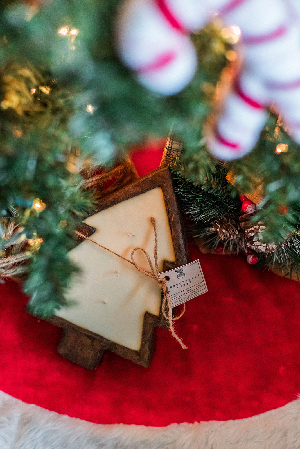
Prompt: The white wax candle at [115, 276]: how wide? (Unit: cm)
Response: I'd estimate 11.4 cm.

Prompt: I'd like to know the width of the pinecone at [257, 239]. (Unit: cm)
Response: 3.9 cm wide.

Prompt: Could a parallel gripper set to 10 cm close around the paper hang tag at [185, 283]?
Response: Yes

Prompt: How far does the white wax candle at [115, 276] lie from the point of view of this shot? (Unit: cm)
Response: Approximately 46.5 cm.

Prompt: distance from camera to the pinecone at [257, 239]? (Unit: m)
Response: Around 0.448 m.

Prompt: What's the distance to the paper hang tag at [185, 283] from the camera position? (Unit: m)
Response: Close to 0.458 m.

